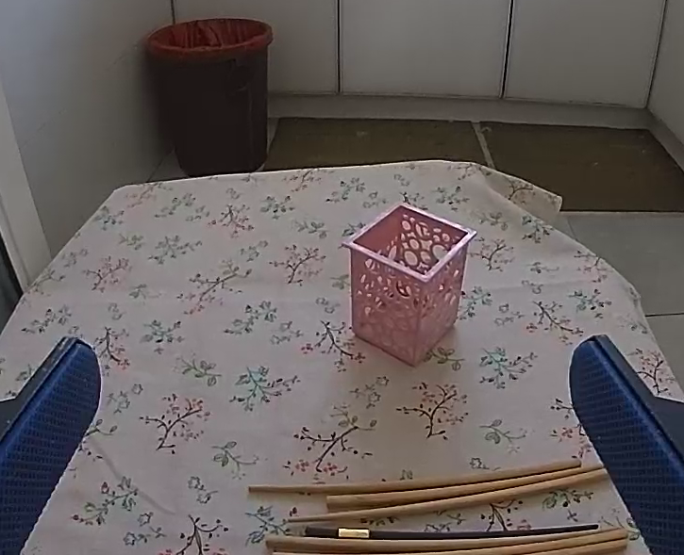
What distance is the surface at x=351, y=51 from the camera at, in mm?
The surface at x=351, y=51 has a depth from the camera of 1302 millimeters.
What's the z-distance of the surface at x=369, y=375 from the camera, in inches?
The range from the camera to the surface at x=369, y=375 is 19.0 inches.
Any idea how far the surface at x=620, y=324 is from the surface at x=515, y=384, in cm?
distance from the surface at x=620, y=324 to the surface at x=515, y=384 is roughly 13.4 centimeters
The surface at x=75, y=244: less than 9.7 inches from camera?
no
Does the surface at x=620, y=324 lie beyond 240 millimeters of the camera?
yes
